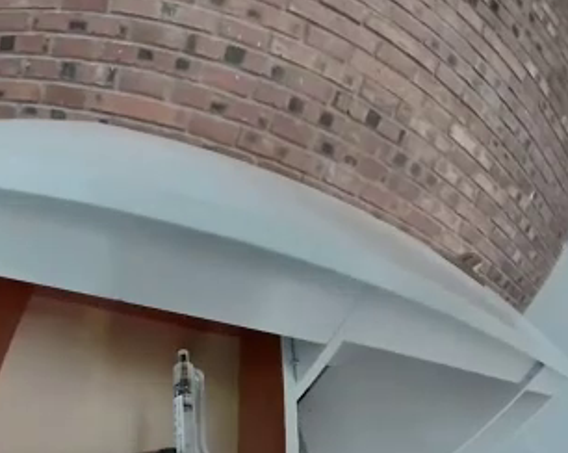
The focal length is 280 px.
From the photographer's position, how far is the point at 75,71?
53.8 centimetres

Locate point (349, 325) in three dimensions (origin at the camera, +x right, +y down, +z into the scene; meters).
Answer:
(0.054, 0.074, 0.216)

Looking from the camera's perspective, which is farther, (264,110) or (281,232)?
(264,110)

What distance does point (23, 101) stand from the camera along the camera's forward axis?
504 mm

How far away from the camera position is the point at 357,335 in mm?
223

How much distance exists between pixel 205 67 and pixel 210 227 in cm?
66.7

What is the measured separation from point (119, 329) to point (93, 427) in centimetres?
12.1

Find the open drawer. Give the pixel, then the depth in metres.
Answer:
[67, 388], 0.188 metres

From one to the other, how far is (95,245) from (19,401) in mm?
209

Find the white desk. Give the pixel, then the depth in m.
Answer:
(206, 212), 0.103 m

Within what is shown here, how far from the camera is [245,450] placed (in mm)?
223

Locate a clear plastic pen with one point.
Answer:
(182, 396)

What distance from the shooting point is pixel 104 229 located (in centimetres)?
13.2

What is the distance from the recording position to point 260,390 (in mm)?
250

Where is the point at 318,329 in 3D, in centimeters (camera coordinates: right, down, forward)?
(2.9, 7.6, 21.0)

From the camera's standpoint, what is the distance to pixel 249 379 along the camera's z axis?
0.28 m

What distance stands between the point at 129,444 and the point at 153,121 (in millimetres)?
667

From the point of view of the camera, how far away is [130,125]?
0.61 metres

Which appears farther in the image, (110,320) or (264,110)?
(264,110)

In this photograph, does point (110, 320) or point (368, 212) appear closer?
point (110, 320)
